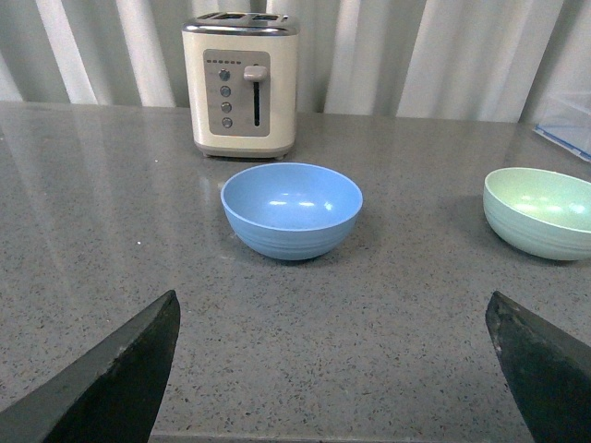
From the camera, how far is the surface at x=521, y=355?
8.6 centimeters
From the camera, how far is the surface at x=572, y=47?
70.4 centimeters
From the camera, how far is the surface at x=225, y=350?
26.5 centimeters
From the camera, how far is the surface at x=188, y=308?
29.9 centimeters
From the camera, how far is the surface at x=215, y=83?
48.4 centimeters
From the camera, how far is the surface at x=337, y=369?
25.4 centimeters
